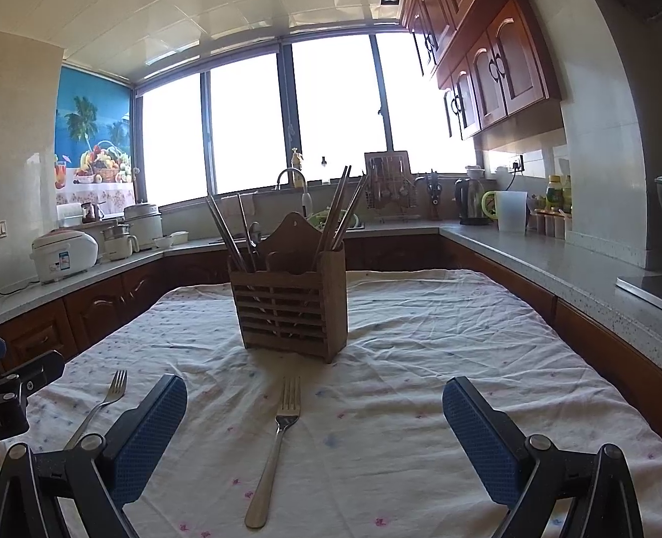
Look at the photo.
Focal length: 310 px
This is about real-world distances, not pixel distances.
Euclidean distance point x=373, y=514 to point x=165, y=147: 2668 mm
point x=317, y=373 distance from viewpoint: 351 mm
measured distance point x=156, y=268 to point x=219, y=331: 1202 mm
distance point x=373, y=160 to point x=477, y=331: 1436 mm
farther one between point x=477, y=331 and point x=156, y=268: point x=156, y=268
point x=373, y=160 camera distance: 1659 mm
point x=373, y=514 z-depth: 155 mm
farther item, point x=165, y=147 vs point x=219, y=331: point x=165, y=147
